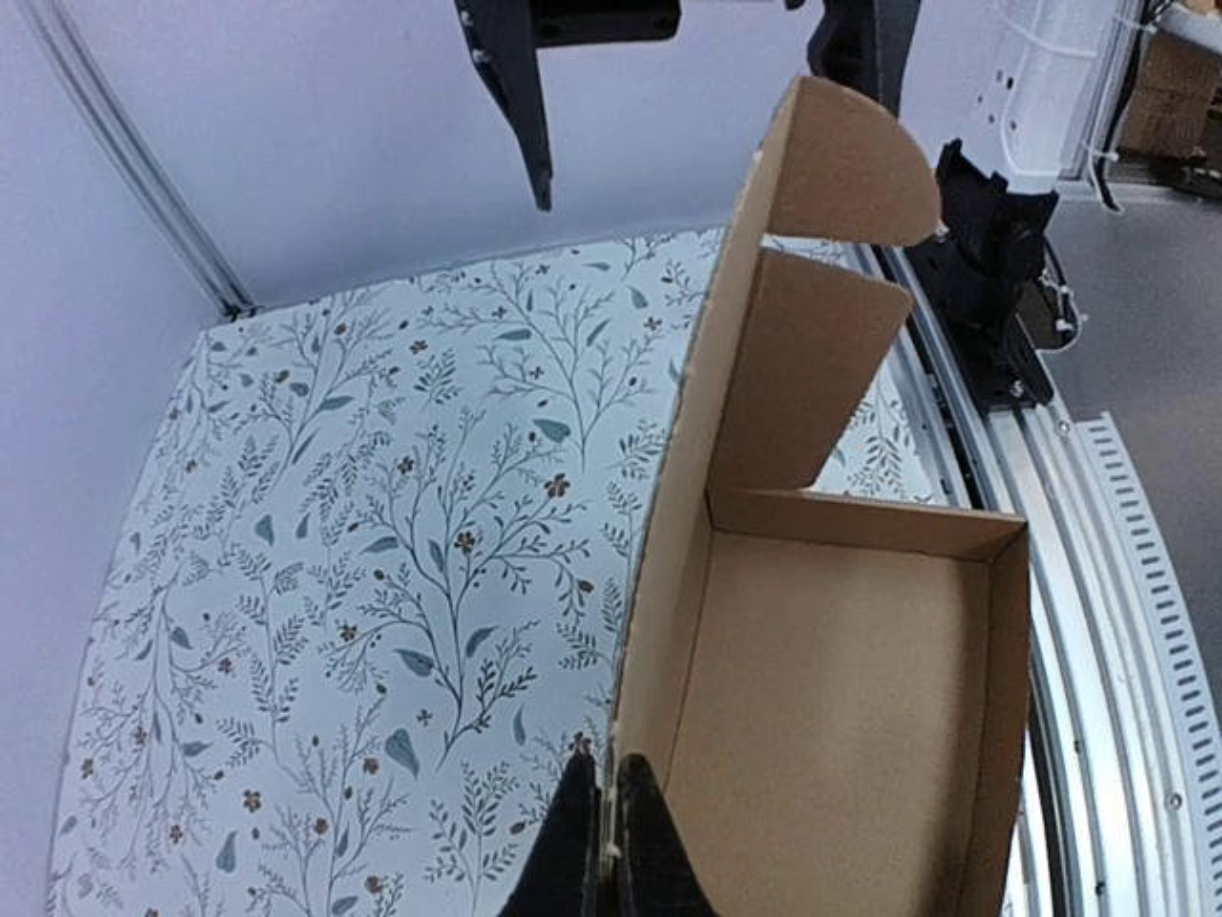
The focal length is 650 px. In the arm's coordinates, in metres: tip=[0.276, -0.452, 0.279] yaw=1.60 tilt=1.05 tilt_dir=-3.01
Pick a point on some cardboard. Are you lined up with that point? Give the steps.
Cardboard: at (821, 688)
Spot straight below the gripper: (607, 785)
Offset right in the image ≈ 0.076 m
Offset up in the image ≈ 0.071 m
Image right, in the arm's axes = (cos(yaw), sin(yaw)) = (cos(1.60), sin(1.60)) = (-0.029, 1.000)
Image up, in the arm's axes = (-sin(yaw), cos(yaw)) = (-1.000, -0.029)
Move = offset right * image right + offset up * image up = 0.076 * (-0.029, 1.000) + 0.071 * (-1.000, -0.029) = (-0.073, 0.074) m
Goal = tip + move = (0.276, -0.452) + (-0.073, 0.074) = (0.203, -0.378) m
Length of the move = sqrt((-0.073)^2 + 0.074^2) = 0.104 m
Lined up (within 0.02 m)? 0.104 >= 0.02, so no
